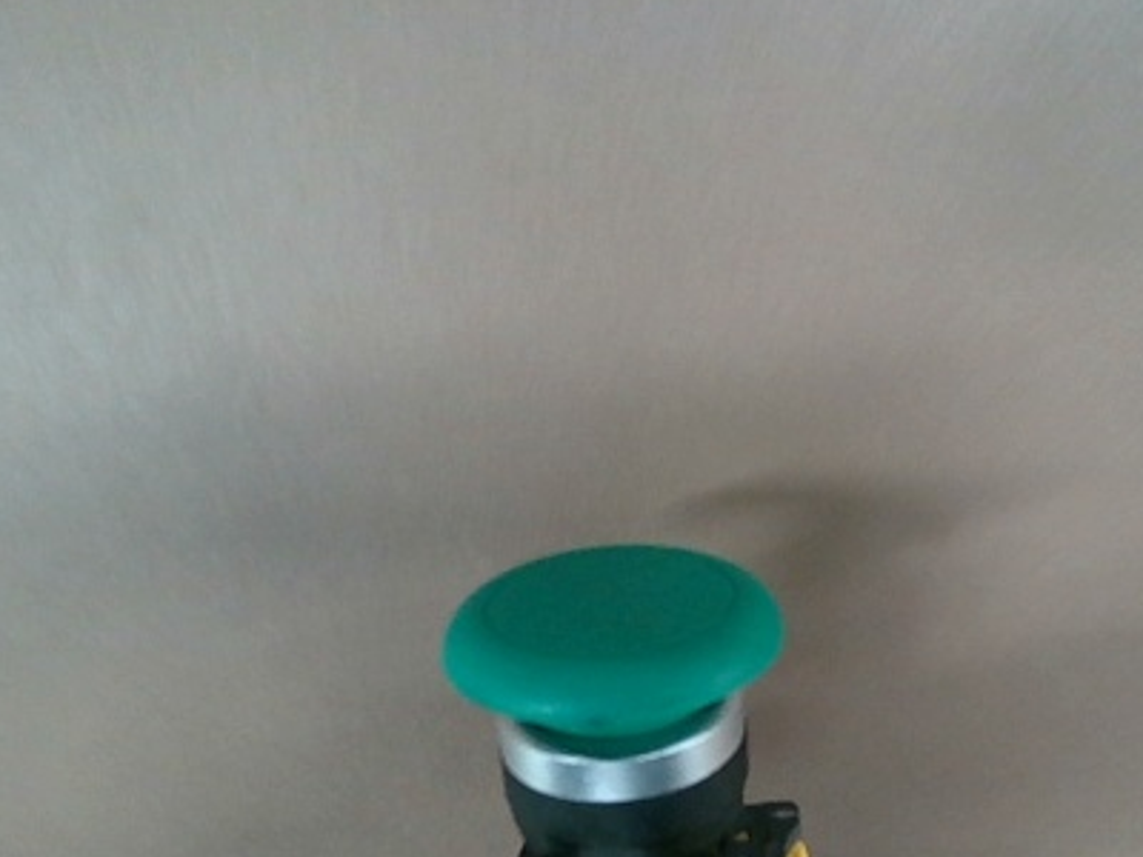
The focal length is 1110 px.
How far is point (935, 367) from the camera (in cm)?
15.3
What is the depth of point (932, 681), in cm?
16.7
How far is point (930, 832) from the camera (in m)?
0.176
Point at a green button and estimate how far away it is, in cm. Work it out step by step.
Pixel: (598, 641)
Opposite edges: (447, 649), (778, 649)
Span in the image = 778 - 447 = 331 px
True span ≈ 3.6 cm
Depth = focal length × true span / span in the image = 1110 × 3.6 / 331 = 12.1 cm
